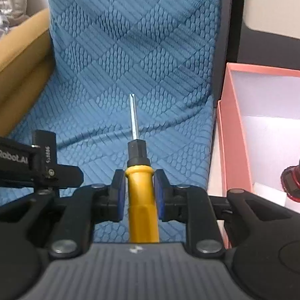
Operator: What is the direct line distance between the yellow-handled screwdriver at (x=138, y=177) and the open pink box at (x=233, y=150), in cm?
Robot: Somewhere around 23 centimetres.
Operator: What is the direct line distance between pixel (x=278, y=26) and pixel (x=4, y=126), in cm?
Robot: Somewhere around 53 centimetres.
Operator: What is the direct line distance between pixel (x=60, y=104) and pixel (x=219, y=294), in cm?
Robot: Somewhere around 54 centimetres.
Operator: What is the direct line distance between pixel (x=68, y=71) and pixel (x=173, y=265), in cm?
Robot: Somewhere around 49 centimetres.
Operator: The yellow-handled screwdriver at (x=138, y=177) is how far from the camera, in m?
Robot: I'd estimate 0.13 metres.
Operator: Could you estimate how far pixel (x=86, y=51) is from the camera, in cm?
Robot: 44 centimetres, roughly.
